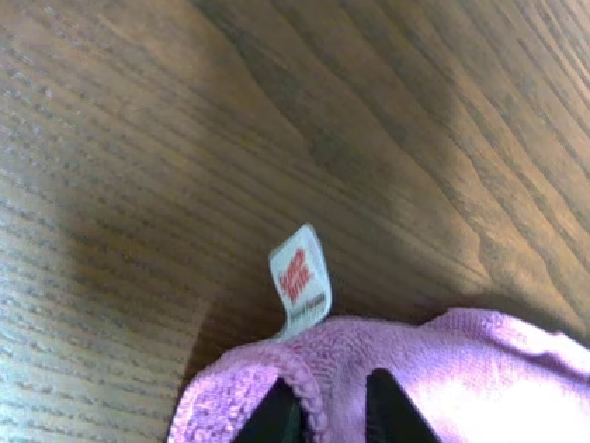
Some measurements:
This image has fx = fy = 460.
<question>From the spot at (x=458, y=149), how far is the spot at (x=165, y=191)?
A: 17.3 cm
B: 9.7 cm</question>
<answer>B</answer>
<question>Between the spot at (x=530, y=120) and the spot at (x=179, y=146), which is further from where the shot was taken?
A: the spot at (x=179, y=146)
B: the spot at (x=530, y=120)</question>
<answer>B</answer>
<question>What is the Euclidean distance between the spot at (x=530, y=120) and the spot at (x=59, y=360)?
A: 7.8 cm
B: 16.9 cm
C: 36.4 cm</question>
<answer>B</answer>
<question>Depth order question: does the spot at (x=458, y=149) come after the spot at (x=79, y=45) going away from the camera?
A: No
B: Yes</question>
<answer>B</answer>
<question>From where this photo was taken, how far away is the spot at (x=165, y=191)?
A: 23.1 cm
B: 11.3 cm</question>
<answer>B</answer>
